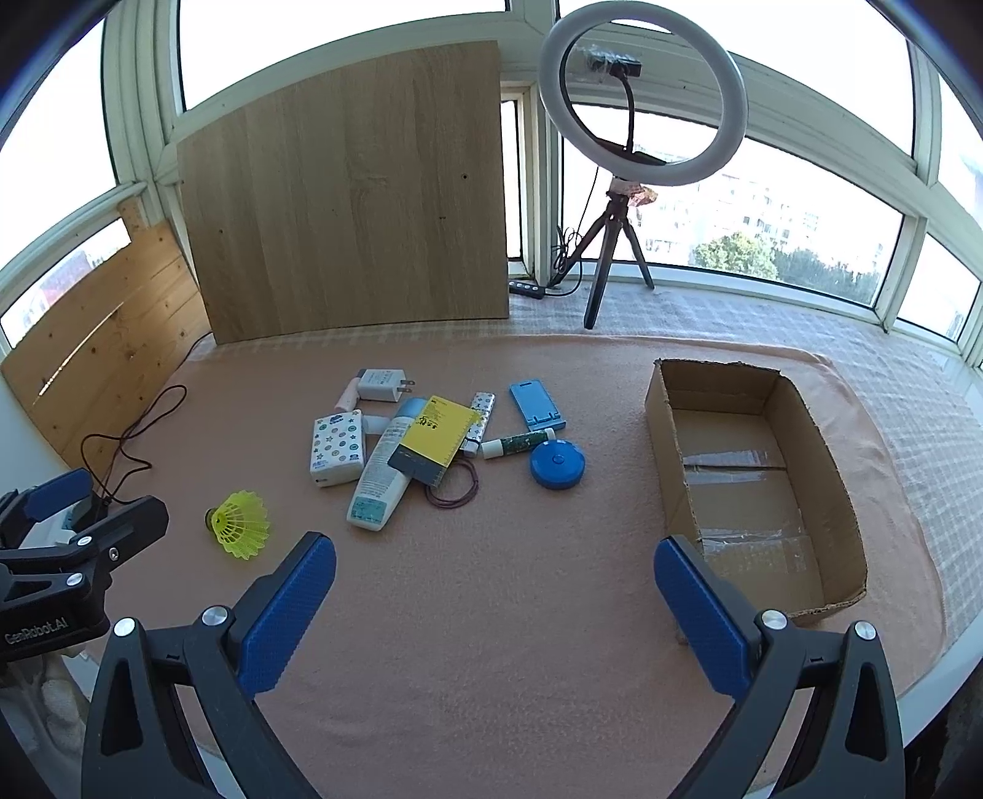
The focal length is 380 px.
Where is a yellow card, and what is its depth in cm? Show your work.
Pixel: (438, 440)
Edges: (410, 424), (456, 453)
Span in the image = √((456 − 410)² + (453 − 424)²) = 54 px
True span ≈ 5.1 cm
Distance from the camera = focal length × true span ÷ span in the image = 380 × 5.1 ÷ 54 = 35.9 cm
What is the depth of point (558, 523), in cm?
30.7
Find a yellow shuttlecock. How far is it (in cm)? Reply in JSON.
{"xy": [241, 524], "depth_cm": 31.0}
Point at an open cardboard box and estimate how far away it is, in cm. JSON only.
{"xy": [799, 425], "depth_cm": 29.7}
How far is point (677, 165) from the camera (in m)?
0.333
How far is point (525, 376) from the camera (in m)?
0.435
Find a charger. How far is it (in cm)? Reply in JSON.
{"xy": [383, 385], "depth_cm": 40.8}
